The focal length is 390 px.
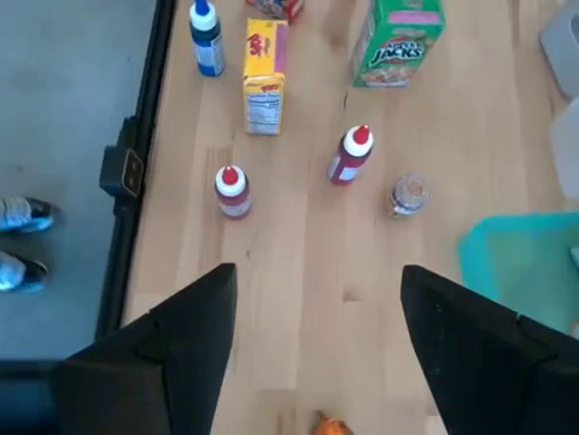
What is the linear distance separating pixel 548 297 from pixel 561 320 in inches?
1.14

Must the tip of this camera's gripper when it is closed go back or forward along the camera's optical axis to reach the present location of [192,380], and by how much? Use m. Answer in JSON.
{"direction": "back", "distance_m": 0.039}

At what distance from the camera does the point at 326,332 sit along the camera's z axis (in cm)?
43.5

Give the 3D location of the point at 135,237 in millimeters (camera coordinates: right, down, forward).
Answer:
(-177, 23, 449)

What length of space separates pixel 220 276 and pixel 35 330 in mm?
1352

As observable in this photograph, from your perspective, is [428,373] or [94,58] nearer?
[428,373]

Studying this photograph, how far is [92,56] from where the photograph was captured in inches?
56.51

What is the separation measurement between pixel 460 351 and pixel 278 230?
15.17 inches

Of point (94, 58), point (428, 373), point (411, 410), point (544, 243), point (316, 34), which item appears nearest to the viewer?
point (428, 373)

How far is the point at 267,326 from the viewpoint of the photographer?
1.415 ft

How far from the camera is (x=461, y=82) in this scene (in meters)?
0.532

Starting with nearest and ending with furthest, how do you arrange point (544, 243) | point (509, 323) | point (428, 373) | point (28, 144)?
point (509, 323)
point (428, 373)
point (544, 243)
point (28, 144)

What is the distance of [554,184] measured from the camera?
0.504 metres

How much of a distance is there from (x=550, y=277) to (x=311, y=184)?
30.9 centimetres

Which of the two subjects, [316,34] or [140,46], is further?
[140,46]

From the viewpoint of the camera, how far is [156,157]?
1.548 feet

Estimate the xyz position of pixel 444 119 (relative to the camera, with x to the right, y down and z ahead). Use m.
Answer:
(0.204, -0.129, 0.515)

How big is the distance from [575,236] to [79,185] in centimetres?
134.9

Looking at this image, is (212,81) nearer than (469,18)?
Yes

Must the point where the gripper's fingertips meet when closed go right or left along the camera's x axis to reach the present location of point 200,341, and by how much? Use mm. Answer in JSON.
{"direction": "left", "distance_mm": 26}

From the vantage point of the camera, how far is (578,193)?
18.89 inches

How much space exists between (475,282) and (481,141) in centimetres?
19.1

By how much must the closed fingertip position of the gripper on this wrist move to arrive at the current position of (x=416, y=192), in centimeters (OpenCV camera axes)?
(12.8, -4.5, 31.6)

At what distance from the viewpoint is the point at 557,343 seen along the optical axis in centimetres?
6.4

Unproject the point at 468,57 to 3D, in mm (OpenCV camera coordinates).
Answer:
(249, -223, 543)

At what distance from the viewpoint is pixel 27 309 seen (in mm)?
1186

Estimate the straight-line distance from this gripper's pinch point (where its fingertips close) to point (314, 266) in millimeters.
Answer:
346
